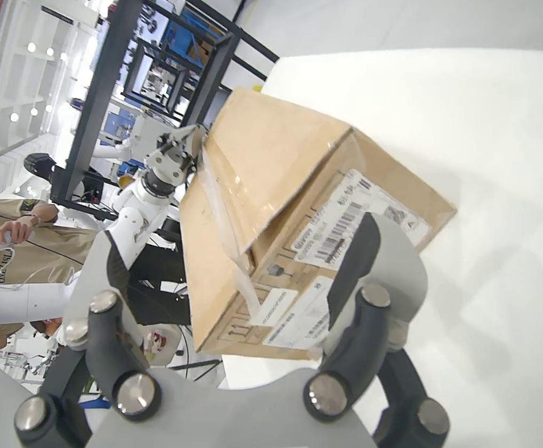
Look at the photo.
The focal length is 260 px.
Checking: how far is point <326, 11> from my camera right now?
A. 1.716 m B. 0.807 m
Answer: A
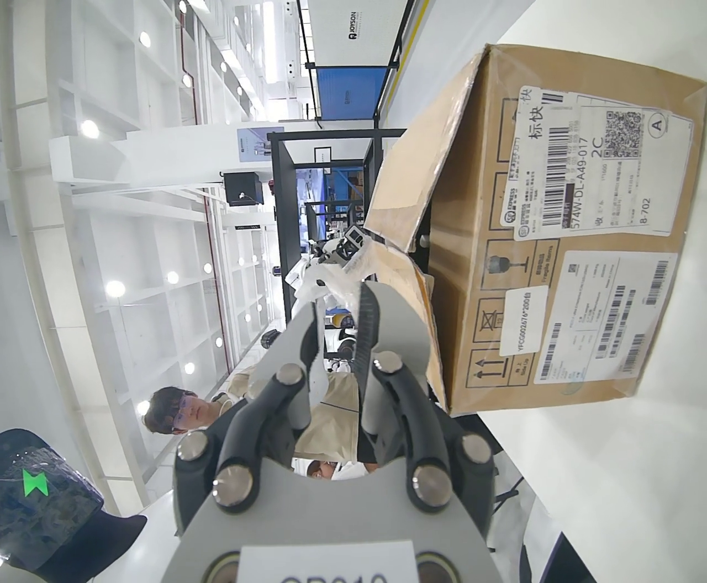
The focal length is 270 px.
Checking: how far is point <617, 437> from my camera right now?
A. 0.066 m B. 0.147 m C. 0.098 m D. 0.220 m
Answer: D
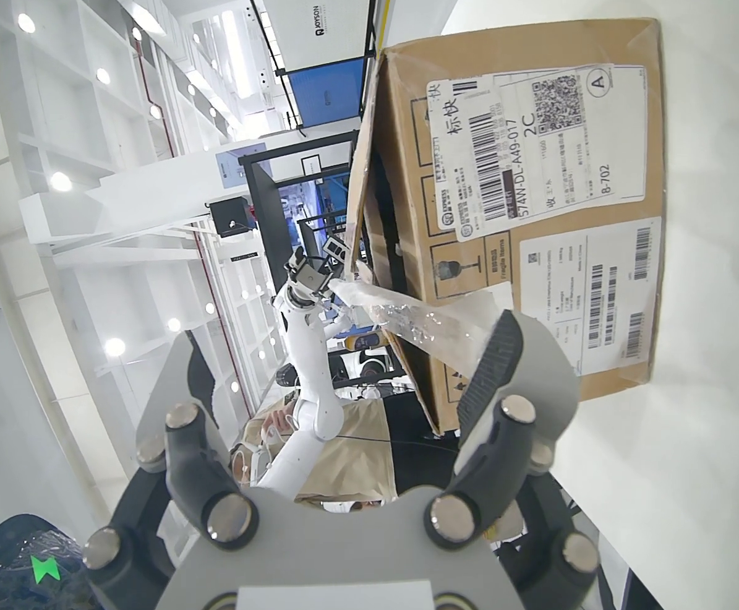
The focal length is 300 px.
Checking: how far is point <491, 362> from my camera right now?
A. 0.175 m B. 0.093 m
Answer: B
